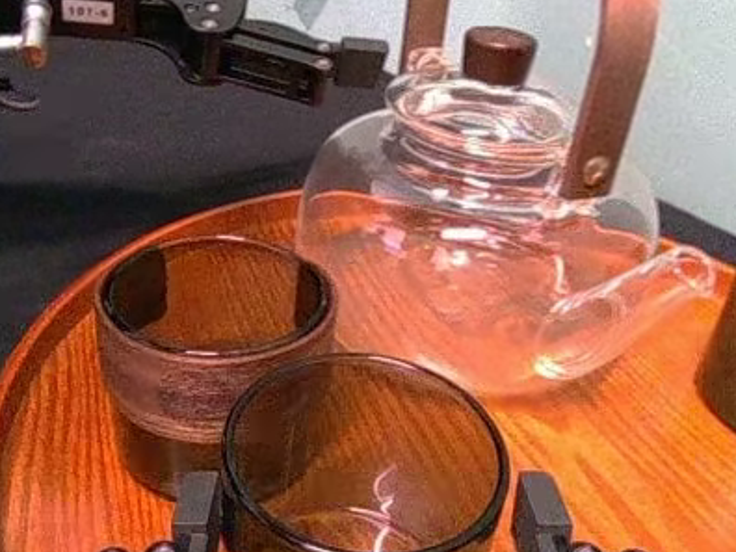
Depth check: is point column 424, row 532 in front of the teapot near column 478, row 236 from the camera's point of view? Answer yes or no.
Yes.
